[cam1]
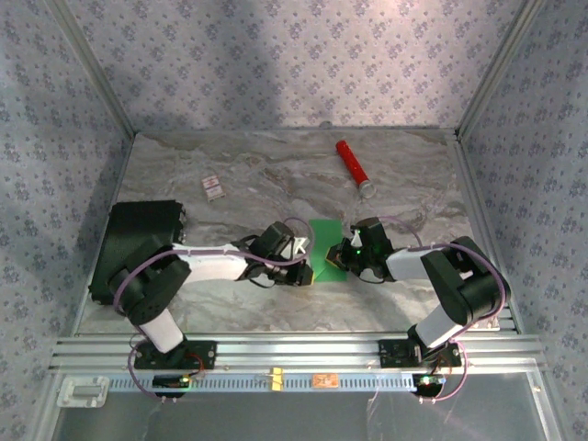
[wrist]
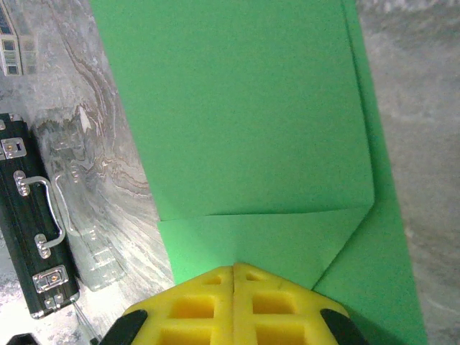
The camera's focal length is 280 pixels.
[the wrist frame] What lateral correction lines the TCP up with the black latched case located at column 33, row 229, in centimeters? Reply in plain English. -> 28.4 cm left to line up with the black latched case located at column 33, row 229.
